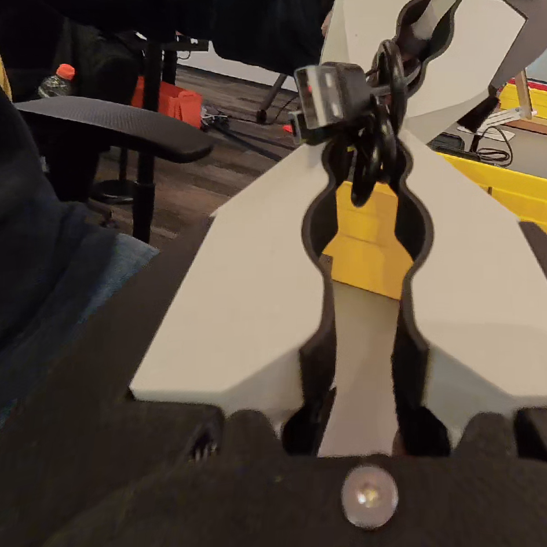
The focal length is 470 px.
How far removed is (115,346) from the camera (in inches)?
3.11

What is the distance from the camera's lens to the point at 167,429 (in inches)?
2.70

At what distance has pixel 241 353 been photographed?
2.93 inches

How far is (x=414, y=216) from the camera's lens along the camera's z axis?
0.10 metres

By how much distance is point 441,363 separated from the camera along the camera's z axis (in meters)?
0.07

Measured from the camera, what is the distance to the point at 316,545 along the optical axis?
0.173ft

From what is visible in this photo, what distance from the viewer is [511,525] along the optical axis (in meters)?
0.05

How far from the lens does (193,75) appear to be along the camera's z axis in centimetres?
489.3

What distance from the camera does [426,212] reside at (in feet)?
0.30
